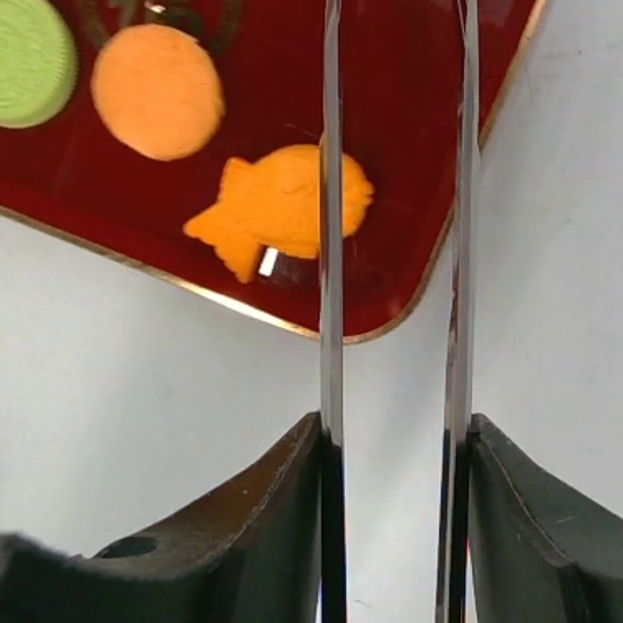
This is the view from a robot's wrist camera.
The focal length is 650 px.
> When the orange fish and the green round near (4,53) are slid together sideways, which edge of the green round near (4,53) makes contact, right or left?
right
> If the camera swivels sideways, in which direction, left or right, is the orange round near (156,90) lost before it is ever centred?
right
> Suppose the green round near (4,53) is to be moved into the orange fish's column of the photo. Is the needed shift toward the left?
no
